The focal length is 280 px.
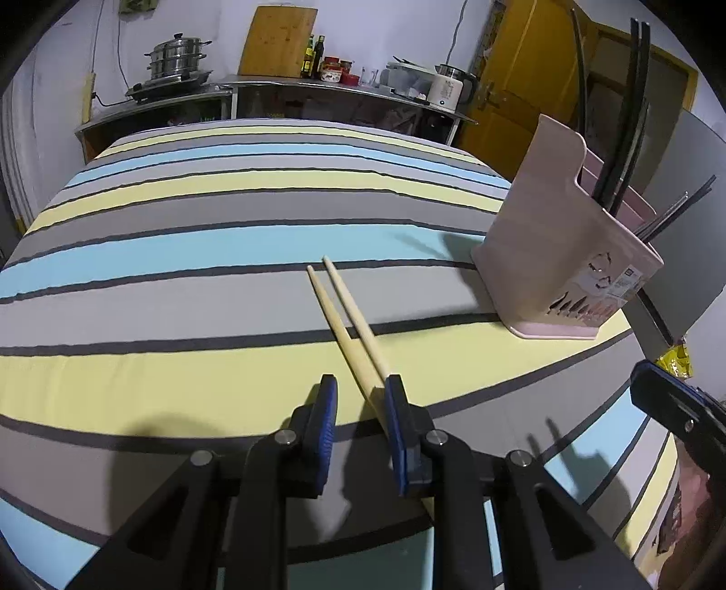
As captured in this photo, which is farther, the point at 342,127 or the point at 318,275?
the point at 342,127

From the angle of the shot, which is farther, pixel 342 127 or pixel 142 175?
pixel 342 127

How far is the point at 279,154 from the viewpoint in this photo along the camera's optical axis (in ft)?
0.935

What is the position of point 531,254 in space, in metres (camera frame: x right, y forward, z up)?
(0.114, 0.156, 0.036)

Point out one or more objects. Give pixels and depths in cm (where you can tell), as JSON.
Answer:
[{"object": "kettle", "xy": [452, 89], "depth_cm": 88.0}, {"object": "yellow door", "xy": [536, 82]}, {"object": "steamer pot", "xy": [179, 57]}, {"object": "striped table", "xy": [227, 254], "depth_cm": 16.5}]

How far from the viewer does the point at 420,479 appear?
6.2 centimetres

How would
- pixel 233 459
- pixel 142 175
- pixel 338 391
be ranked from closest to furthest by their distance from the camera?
pixel 233 459
pixel 338 391
pixel 142 175

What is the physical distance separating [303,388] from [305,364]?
12mm

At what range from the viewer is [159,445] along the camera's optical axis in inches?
3.44

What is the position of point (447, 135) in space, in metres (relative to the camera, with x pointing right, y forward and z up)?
(0.433, 1.116, 0.850)

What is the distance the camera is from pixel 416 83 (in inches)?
39.76

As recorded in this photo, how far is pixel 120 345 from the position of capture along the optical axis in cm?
10.8

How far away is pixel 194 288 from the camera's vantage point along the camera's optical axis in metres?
0.142

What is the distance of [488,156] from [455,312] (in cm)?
158.2

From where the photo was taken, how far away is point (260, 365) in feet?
0.409

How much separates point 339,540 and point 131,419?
0.344 ft

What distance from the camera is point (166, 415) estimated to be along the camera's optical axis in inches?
3.82

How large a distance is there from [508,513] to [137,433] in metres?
0.141
